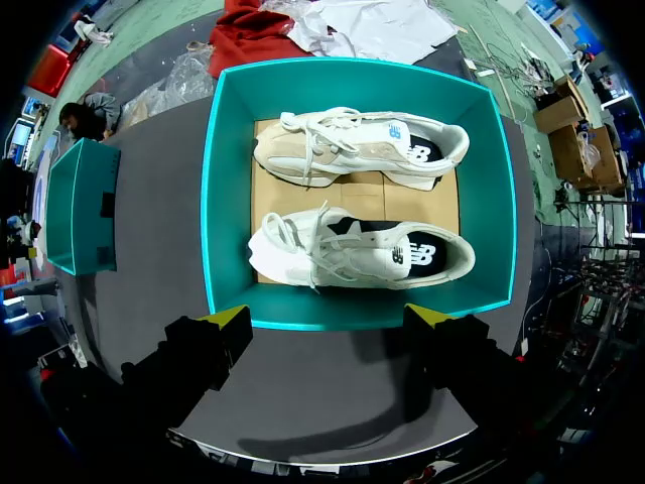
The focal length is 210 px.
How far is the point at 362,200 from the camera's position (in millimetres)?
323

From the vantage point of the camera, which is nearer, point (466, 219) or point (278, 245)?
point (278, 245)

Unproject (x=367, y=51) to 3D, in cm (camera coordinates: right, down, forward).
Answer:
(28.1, -119.5, 101.5)

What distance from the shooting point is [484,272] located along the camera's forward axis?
0.252 m

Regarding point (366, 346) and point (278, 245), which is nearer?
point (278, 245)

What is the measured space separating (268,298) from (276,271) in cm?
3.7

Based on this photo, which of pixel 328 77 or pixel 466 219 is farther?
pixel 466 219

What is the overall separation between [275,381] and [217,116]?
0.446 meters

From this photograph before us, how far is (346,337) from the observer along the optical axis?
0.335 m

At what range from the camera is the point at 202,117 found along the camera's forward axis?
326 mm

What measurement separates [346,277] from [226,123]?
0.764 feet

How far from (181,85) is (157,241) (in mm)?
1557

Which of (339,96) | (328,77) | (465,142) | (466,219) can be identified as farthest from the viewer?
(466,219)

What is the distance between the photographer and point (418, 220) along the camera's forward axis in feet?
1.060

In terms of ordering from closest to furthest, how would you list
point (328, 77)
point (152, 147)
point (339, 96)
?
point (328, 77) < point (339, 96) < point (152, 147)

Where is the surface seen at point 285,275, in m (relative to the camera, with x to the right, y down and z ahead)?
(-0.048, 0.053, 0.259)

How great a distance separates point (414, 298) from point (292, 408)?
0.360 meters

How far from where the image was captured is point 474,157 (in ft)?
0.858

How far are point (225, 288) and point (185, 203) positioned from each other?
0.214m

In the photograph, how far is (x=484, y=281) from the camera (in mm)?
250

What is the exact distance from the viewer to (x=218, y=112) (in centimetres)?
18.9

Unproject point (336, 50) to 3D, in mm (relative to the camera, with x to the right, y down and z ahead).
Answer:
(73, -1164, 999)

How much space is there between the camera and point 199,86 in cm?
108.0
